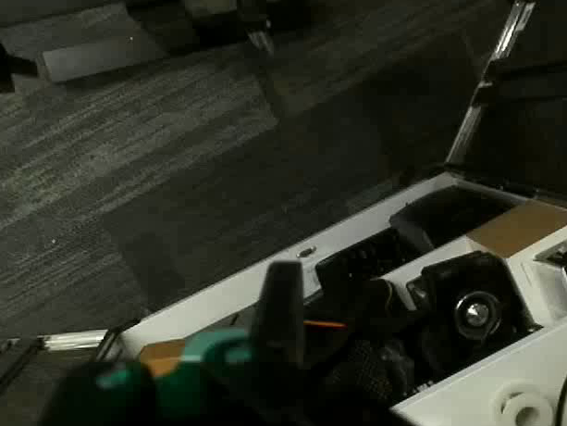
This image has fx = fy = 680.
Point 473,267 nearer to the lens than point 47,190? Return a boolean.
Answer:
true
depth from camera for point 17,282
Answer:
1.67 meters
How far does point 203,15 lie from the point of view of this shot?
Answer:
1.59 meters
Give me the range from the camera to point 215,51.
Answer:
1.62 meters
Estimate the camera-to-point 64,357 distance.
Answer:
1.41 meters
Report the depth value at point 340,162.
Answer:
1.66 meters
